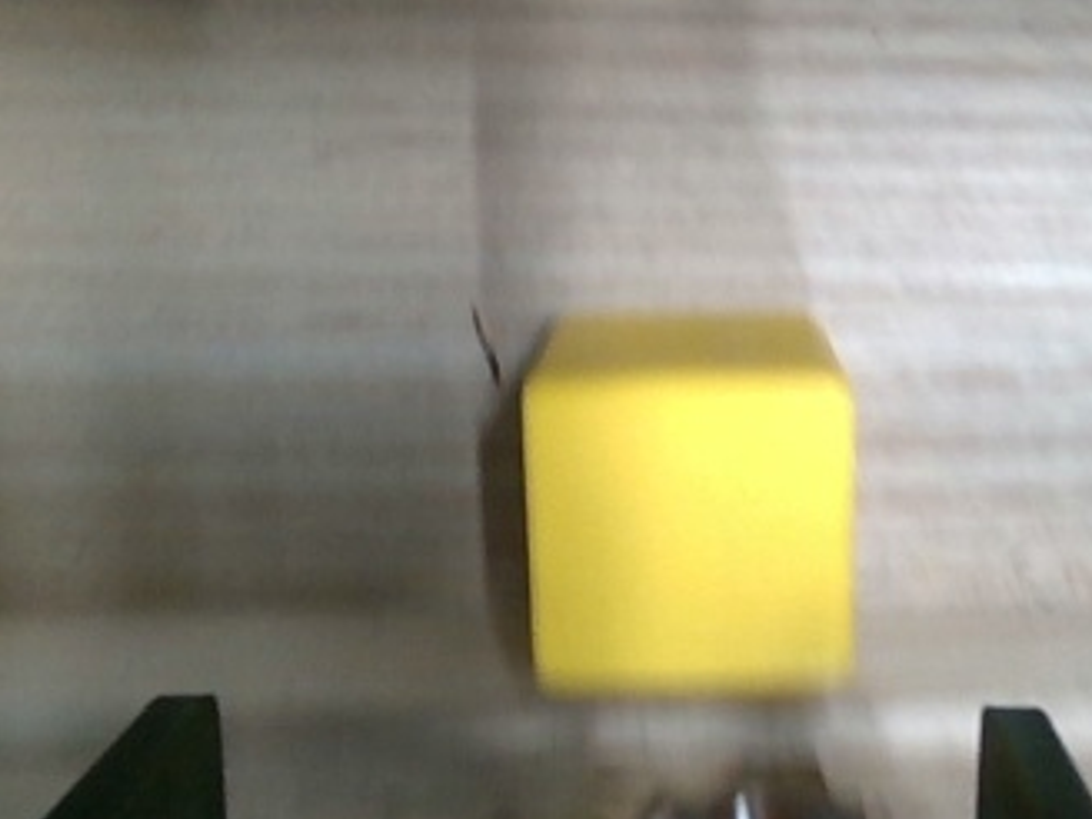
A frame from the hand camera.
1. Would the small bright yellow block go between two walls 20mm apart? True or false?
False.
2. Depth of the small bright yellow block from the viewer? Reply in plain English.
The camera sees the small bright yellow block at a depth of 194mm.
